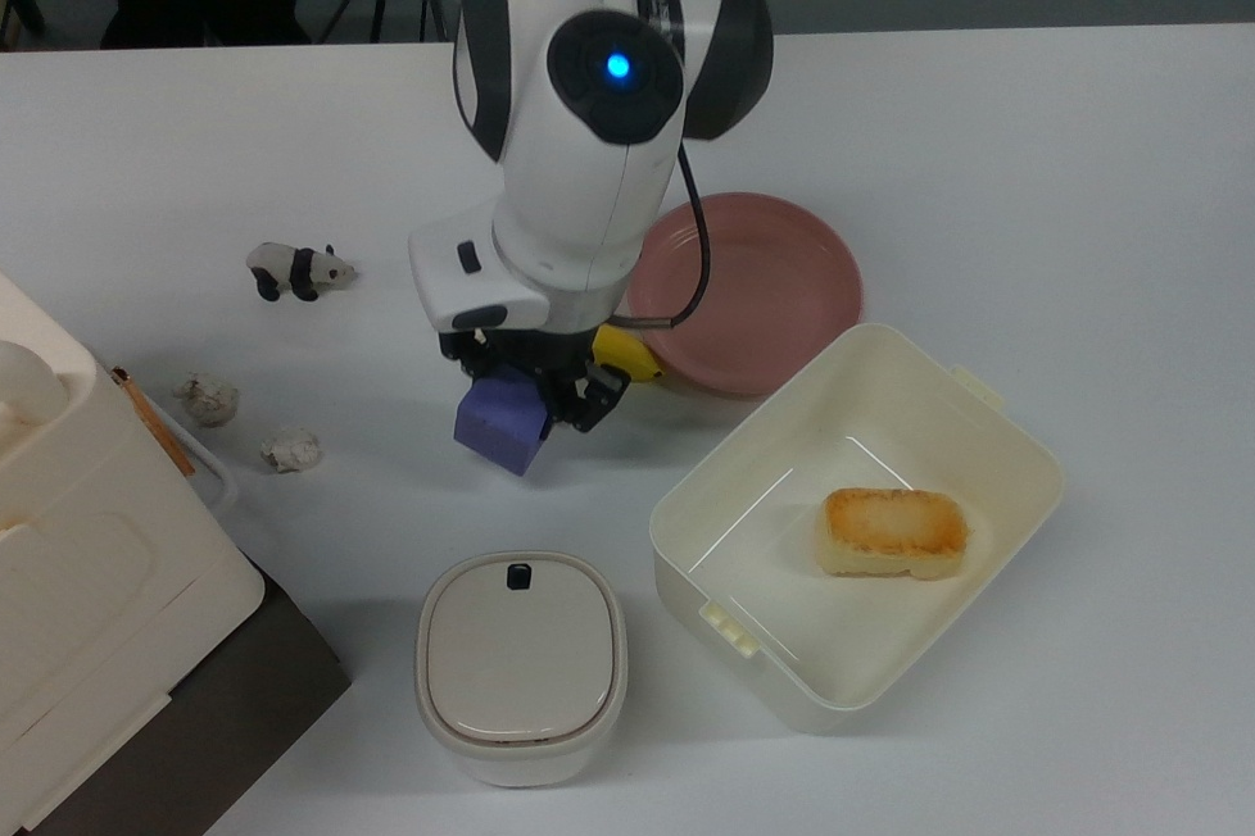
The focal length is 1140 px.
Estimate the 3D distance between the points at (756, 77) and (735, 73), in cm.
1.4
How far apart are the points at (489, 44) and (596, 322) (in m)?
0.17
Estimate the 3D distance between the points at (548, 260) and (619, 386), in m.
0.17
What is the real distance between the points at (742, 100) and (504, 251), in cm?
16.0
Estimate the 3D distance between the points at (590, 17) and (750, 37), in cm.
12.0
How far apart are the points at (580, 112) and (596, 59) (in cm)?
2.8
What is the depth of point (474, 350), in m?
0.81
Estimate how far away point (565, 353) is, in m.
0.71
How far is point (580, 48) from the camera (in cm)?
54.1
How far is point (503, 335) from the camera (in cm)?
71.2
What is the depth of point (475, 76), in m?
0.60
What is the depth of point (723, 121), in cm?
66.1
